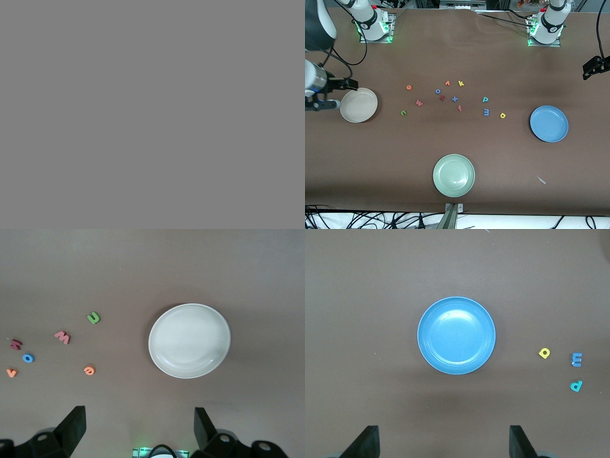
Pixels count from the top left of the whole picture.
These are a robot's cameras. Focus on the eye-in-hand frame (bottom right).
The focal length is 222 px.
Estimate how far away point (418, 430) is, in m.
0.61
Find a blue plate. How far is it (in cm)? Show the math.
Position in the image: (456, 336)
Edge pixels: (417, 335), (495, 335)
Size in the image = 495 - 417 = 78 px
Physical size: about 19.7 cm
Distance = focal length * physical size / size in the image = 222 * 19.7 / 78 = 56.1 cm
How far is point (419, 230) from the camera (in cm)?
55.2
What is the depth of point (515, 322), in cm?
57.7
